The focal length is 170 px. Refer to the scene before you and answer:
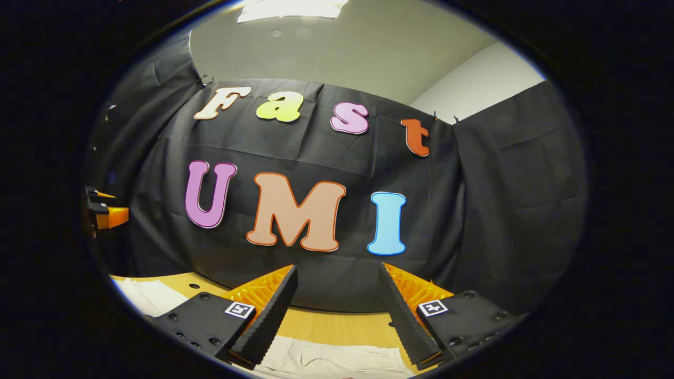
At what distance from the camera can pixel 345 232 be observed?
660 millimetres

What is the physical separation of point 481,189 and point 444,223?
37.4 centimetres

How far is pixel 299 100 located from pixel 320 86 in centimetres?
19.1

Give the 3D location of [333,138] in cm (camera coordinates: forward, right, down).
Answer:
(72.6, -2.0, -28.6)

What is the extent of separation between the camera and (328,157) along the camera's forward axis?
27.48 inches

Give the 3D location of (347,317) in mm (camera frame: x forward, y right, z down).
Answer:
(575, 45, 641)

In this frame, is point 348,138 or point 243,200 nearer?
point 243,200

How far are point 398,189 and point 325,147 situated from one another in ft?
1.300

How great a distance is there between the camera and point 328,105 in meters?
0.768

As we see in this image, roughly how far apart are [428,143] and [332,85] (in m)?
0.706

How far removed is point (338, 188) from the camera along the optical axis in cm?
67.8

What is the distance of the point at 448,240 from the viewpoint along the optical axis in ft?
2.418

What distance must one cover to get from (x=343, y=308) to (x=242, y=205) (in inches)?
26.11

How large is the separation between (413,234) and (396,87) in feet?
7.240

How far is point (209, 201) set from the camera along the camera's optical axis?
539 mm

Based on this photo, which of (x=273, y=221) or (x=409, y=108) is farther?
(x=409, y=108)

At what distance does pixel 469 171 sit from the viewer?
86.4 centimetres

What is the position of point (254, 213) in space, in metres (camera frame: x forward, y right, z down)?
(0.597, -0.325, 0.089)

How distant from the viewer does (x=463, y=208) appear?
82.9cm

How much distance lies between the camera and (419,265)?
2.182ft
